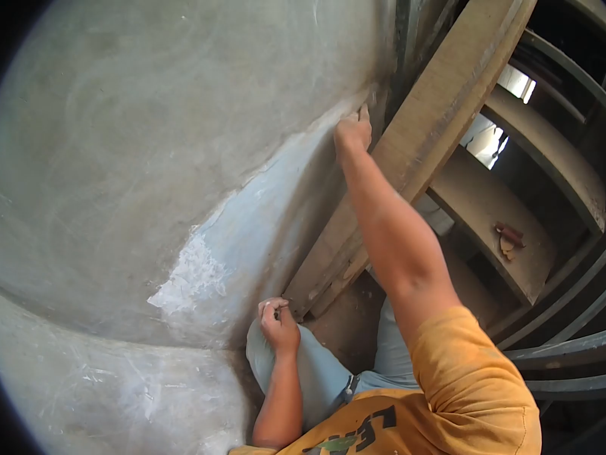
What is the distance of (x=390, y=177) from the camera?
0.436 meters

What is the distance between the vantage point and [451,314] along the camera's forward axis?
20.0cm

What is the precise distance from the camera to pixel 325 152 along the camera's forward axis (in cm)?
48.8

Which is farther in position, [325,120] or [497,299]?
[497,299]

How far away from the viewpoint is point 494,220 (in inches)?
18.27

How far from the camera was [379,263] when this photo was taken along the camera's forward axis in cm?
31.6

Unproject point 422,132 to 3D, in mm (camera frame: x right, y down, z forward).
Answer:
(219, -178, 367)

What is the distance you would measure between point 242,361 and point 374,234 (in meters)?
0.687

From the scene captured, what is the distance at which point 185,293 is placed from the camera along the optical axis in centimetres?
35.8

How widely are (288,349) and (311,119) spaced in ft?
1.434

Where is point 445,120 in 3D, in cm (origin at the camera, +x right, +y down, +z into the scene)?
(26.0, -20.3, 34.2)

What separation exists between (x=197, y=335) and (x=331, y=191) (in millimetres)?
513

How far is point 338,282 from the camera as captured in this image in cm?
63.7

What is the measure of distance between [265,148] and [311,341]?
0.467 meters

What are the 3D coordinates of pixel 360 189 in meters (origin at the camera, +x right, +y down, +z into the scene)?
(0.089, -0.059, 0.354)

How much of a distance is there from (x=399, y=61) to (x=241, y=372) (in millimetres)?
955

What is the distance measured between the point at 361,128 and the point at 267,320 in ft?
1.399

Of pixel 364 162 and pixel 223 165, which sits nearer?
pixel 223 165

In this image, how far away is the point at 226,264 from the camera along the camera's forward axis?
0.423m

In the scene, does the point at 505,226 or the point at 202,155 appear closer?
the point at 202,155

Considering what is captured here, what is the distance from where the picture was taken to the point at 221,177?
293mm

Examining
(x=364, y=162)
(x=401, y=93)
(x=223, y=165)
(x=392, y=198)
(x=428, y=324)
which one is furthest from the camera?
(x=401, y=93)

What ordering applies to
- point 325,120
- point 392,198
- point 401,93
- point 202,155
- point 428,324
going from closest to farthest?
point 428,324
point 202,155
point 392,198
point 325,120
point 401,93
